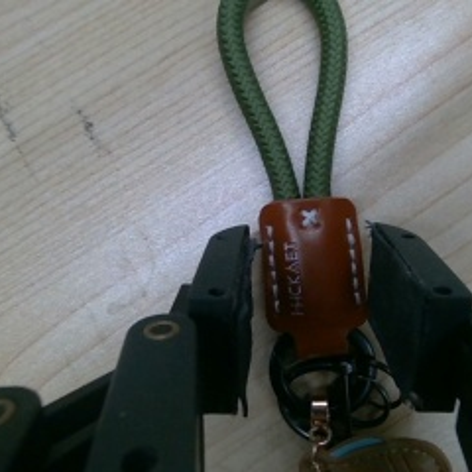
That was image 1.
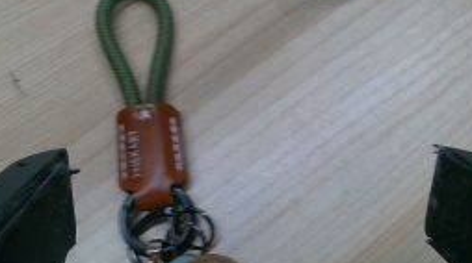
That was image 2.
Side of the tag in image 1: right.
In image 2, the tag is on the left.
